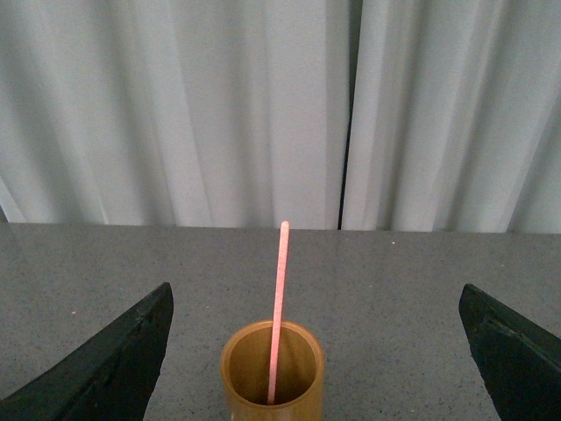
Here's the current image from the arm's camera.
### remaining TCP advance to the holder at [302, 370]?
That'd be 4.5 in.

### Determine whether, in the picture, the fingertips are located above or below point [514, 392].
In the picture, the fingertips are above point [514, 392].

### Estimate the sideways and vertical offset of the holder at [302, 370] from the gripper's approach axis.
Go 0.4 in right and 7.6 in down.

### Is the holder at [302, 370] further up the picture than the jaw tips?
No.

